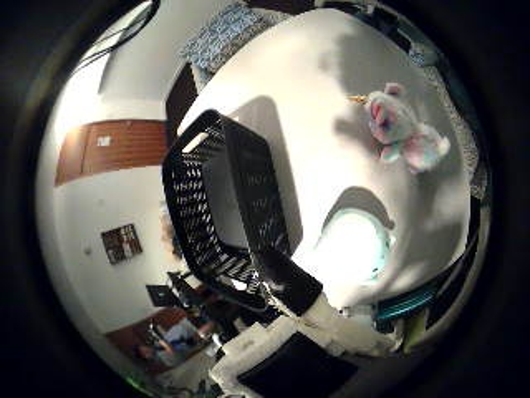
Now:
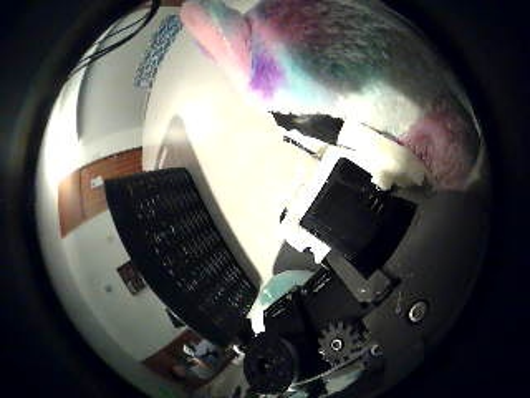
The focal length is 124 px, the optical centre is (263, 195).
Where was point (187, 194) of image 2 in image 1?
[267, 155]
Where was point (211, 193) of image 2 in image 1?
[287, 159]
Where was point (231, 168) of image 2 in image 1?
[316, 145]
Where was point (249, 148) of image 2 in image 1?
[334, 137]
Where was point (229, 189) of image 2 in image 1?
[309, 159]
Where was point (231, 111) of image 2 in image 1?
[326, 113]
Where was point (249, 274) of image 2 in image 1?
[292, 235]
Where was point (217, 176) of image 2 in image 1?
[301, 148]
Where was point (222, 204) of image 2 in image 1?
[296, 169]
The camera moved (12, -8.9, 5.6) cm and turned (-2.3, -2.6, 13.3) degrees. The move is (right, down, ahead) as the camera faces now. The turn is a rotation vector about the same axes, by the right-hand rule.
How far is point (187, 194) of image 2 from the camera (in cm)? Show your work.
In image 1: (267, 155)
Lens distortion: too large to triangulate
Depth by eye ≈ 18.1 cm
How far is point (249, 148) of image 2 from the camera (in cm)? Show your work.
In image 1: (334, 137)
Lens distortion: too large to triangulate
Depth by eye ≈ 12.2 cm
